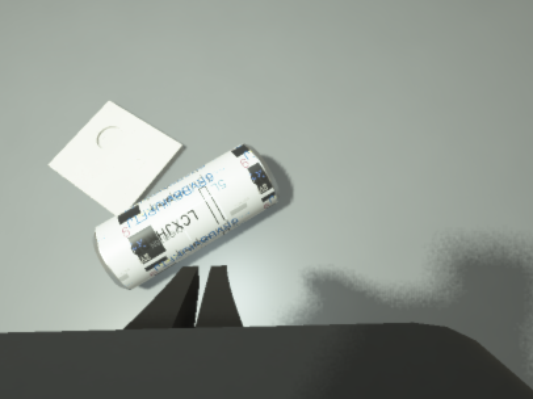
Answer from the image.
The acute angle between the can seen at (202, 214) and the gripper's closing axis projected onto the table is 29°.
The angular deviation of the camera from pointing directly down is 22°.
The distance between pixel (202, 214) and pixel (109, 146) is 5.4 in.
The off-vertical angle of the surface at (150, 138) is 90°.
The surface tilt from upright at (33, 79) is 90°.
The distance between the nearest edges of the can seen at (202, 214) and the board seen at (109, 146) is 0.5 in.
